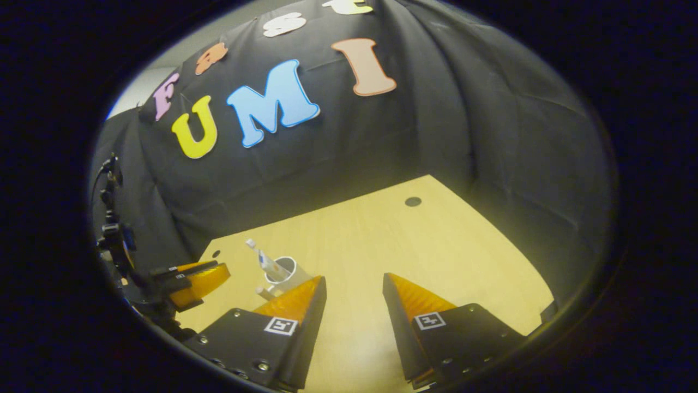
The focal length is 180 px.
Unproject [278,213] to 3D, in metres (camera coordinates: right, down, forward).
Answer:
(-0.284, -0.002, 0.742)

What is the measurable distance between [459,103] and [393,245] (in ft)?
2.02

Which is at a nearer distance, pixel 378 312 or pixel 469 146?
pixel 378 312

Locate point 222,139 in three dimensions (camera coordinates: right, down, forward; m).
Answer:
(-0.495, -0.342, 0.550)

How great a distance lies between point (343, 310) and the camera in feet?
0.99

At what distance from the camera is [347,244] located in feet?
1.54

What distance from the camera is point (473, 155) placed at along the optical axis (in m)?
0.54

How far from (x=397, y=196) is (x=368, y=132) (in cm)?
25.8

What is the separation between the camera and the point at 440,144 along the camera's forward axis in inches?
21.29

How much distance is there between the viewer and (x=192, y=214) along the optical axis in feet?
2.48

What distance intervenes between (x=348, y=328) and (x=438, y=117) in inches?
28.76

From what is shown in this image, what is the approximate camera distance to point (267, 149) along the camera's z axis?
57.9cm

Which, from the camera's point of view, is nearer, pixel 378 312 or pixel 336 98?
pixel 378 312

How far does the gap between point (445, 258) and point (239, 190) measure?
79.2 centimetres

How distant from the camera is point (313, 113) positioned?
0.49 meters

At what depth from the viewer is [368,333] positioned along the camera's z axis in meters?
0.24

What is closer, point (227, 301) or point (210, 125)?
point (227, 301)

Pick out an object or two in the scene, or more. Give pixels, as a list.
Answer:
- cup [283, 268]
